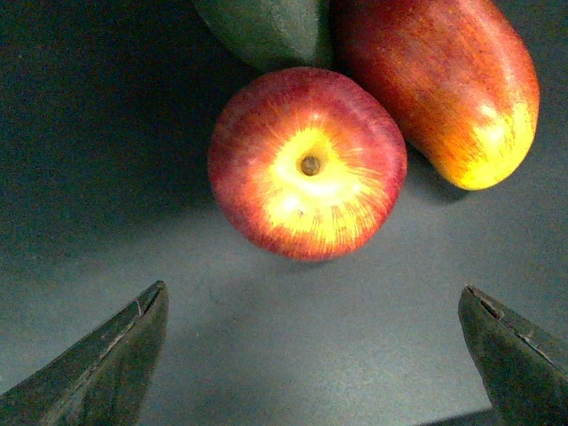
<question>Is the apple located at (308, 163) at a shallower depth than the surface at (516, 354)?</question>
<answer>no</answer>
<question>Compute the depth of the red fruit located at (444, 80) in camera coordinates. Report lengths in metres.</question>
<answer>0.143</answer>
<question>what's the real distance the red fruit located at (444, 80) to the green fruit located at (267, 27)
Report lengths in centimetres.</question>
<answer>7.9</answer>
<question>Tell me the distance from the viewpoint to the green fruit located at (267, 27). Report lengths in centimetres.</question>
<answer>15.5</answer>
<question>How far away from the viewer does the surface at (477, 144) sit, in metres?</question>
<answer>0.147</answer>
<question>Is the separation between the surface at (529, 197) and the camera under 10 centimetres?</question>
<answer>no</answer>
